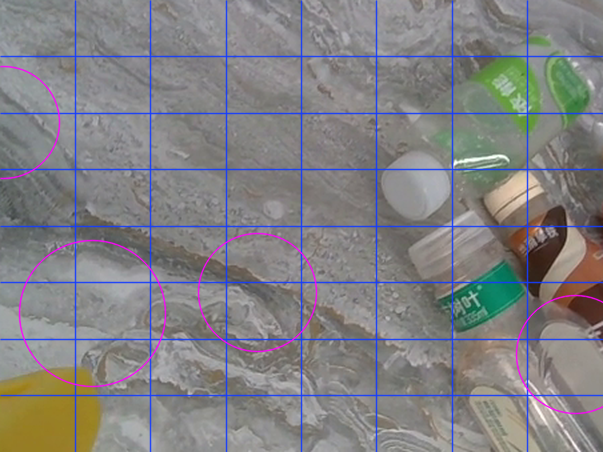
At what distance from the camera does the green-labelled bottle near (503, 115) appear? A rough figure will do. 26 cm.
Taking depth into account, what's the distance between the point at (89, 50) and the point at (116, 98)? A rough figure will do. 3 cm.
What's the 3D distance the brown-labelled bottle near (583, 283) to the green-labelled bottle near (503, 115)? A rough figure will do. 10 cm.
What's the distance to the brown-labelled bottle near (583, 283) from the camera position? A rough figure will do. 26 cm.
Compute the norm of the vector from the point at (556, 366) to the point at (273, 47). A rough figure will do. 23 cm.
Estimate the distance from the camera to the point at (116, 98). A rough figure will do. 26 cm.
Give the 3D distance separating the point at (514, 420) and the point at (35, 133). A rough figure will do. 25 cm.
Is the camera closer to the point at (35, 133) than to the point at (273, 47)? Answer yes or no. Yes.
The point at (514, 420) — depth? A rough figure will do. 22 cm.
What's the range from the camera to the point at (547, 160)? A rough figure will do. 34 cm.
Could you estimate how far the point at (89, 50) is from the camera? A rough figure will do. 27 cm.
